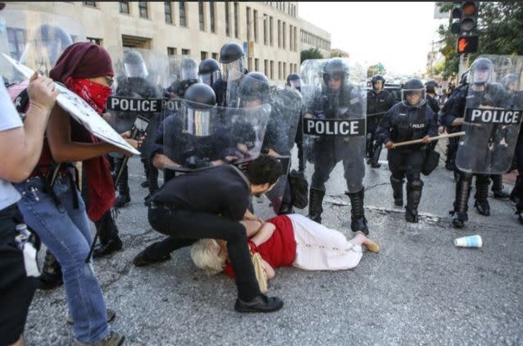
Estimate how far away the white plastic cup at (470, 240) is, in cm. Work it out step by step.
Opposite edges: (453, 241), (482, 241)
Real size ≈ 28.1 cm
Size in pixels = 482 − 453 = 29 px
Focal length ≈ 370 px
Depth = focal length × real size / size in pixels = 370 × 28.1 / 29 = 358.5 cm
